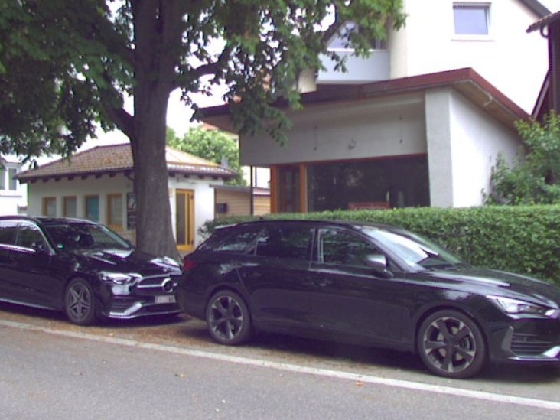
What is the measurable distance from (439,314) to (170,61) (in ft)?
24.8

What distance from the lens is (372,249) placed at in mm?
9364

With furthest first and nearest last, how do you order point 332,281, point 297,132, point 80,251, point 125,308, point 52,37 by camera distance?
1. point 297,132
2. point 80,251
3. point 52,37
4. point 125,308
5. point 332,281

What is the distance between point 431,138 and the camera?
15.6 metres

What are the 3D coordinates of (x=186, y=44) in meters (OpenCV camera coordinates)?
(-1.59, -2.68, 12.65)

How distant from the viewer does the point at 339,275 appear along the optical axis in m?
8.01

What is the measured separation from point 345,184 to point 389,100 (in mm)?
6780

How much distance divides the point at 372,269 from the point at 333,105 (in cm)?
818

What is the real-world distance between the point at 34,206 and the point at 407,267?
73.5ft

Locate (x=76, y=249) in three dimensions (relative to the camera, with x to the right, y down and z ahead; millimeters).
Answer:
(-3332, 619, 12222)

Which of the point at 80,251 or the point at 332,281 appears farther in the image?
the point at 80,251

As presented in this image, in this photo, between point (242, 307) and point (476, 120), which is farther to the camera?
point (476, 120)

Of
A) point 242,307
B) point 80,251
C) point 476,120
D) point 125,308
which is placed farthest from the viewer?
point 476,120

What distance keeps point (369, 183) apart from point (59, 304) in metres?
13.4

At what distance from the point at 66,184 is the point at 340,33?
16.4 m

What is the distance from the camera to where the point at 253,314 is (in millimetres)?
8529

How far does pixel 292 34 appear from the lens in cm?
1006

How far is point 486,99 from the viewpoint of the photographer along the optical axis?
16.2 metres

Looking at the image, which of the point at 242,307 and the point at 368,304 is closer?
the point at 368,304

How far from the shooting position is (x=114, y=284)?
32.8 ft

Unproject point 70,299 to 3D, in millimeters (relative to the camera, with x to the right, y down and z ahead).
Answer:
(-2837, 1170, 10108)

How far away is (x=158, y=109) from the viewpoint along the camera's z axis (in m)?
13.4

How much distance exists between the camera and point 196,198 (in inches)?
1049
